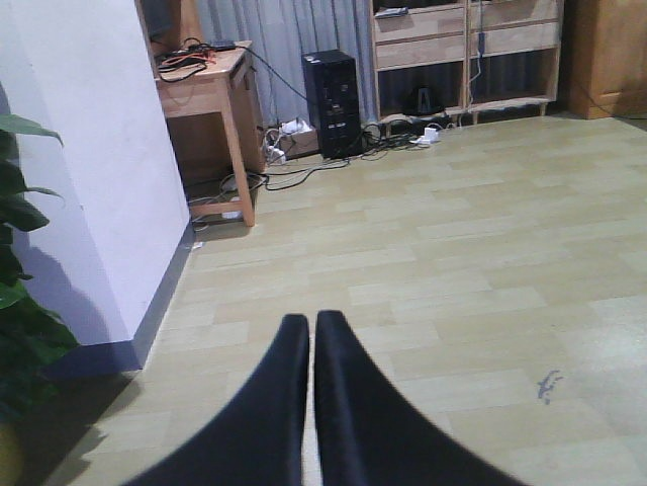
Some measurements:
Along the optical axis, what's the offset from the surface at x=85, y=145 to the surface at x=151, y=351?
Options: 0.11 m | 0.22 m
0.22 m
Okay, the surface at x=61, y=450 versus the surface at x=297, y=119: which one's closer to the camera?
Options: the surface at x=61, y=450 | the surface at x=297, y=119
the surface at x=61, y=450
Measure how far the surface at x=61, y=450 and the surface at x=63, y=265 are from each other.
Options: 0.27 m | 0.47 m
0.47 m
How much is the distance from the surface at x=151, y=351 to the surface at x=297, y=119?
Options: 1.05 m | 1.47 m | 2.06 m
2.06 m
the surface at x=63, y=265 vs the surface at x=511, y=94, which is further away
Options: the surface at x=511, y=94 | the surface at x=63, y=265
the surface at x=511, y=94
